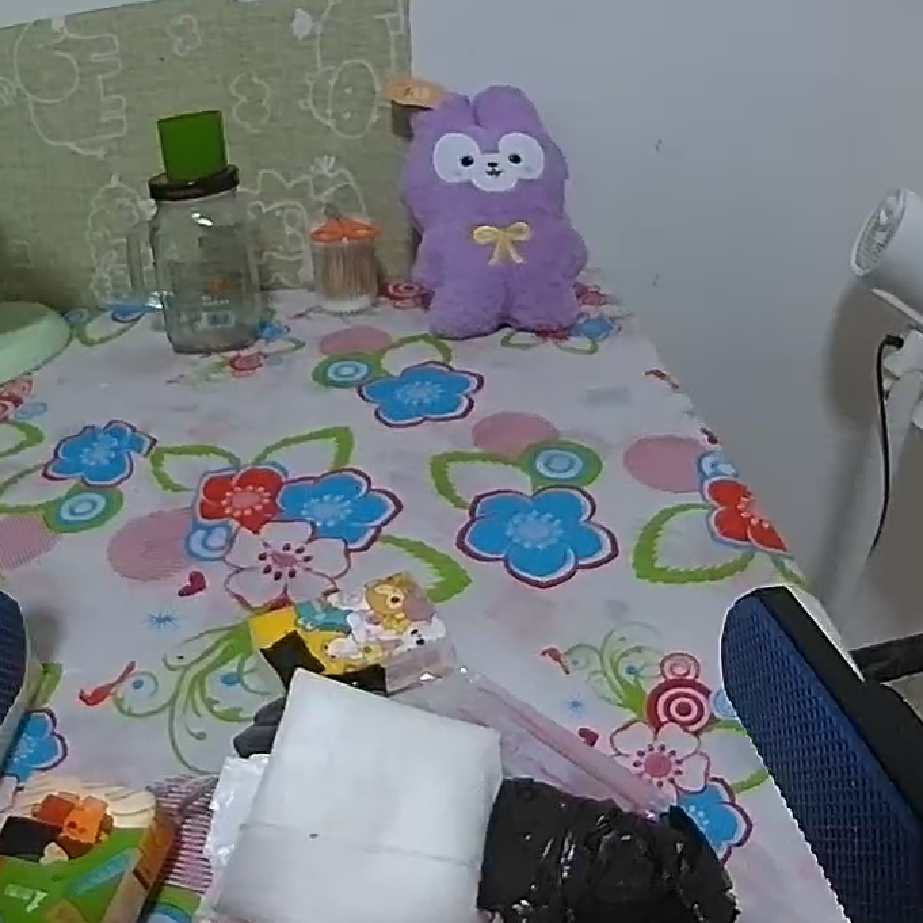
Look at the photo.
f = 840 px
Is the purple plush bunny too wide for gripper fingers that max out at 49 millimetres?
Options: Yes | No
Yes

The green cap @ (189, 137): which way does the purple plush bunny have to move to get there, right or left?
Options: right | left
left

